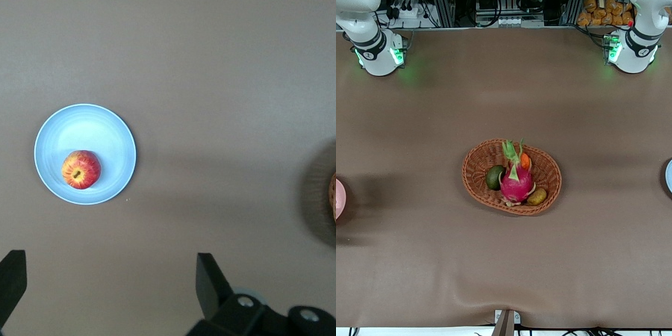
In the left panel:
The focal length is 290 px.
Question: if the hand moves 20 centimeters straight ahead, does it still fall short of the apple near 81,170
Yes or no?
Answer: Yes

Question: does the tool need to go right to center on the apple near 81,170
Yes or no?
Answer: No

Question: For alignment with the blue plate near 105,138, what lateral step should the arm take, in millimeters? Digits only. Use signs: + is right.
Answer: -39

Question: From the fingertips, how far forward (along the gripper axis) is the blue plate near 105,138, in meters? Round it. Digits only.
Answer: 0.42

